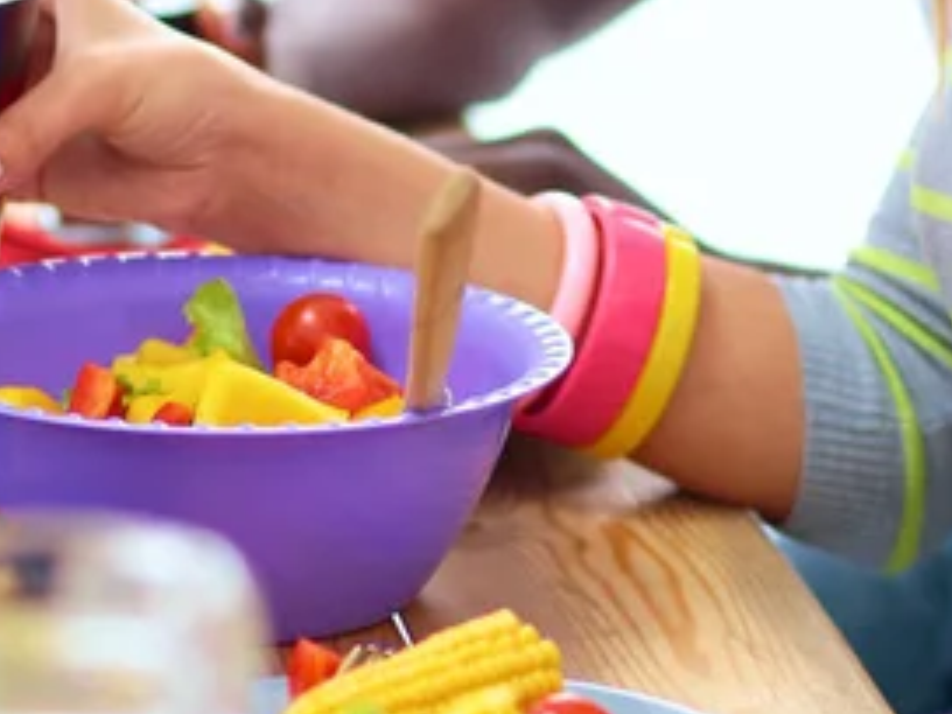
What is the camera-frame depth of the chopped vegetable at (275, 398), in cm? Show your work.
Opposite edges: (202, 382), (347, 419)
Real span across the view ≈ 4.3 cm
Apparent span = √((347 − 202)² + (419 − 382)²) = 150 px
Focal length ≈ 5040 px
Depth = focal length × real span ÷ apparent span = 5040 × 4.3 ÷ 150 = 144.5 cm
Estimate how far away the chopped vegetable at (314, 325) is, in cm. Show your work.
Opposite edges: (270, 331), (370, 332)
Real span across the view ≈ 3.1 cm
Apparent span = √((370 − 270)² + (332 − 331)²) = 100 px
Depth = focal length × real span ÷ apparent span = 5040 × 3.1 ÷ 100 = 156.2 cm
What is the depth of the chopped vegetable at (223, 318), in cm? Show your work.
Opposite edges: (216, 278), (247, 367)
Real span across the view ≈ 2.9 cm
Apparent span = √((247 − 216)² + (367 − 278)²) = 94 px
Depth = focal length × real span ÷ apparent span = 5040 × 2.9 ÷ 94 = 155.5 cm
